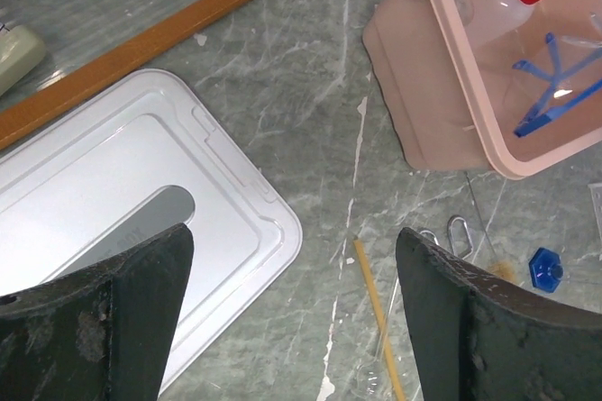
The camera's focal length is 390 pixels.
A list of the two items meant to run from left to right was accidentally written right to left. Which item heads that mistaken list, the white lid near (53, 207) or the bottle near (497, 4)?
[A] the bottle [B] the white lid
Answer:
[A] the bottle
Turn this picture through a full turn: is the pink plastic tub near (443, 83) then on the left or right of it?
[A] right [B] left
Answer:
[A] right
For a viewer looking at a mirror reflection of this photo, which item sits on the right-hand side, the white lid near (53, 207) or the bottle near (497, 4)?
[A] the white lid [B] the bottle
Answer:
[A] the white lid
